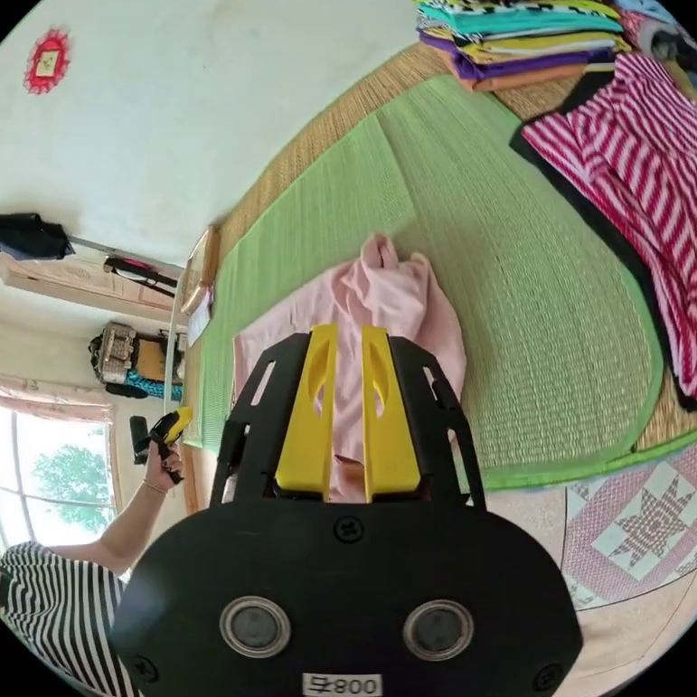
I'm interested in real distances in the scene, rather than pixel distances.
Input: I want to know how far the point at [241, 340] is from the point at [484, 159]. Write numbers in words.
Output: Sixty-two centimetres.
Input: I want to know how far the point at [473, 191] is from the point at [177, 376]. Write numbers in words.
Output: Two hundred sixty-one centimetres.
Input: I want to know how far the point at [353, 381] is from the point at [531, 197]. Write numbers in words.
Output: Thirty-one centimetres.
Input: Checking: how far is the point at [473, 191] from my camera right now? Write numbers in words.
Output: Twenty-five centimetres.
Input: Between the point at [241, 340] and the point at [484, 159], which is at greater depth?
Output: The point at [241, 340].
Input: Check which of the point at [168, 141] and the point at [353, 381] is farther from the camera.
Output: The point at [168, 141].
Input: Which of the point at [531, 197] and the point at [177, 376] is at the front, depth-wise?
Output: The point at [531, 197].
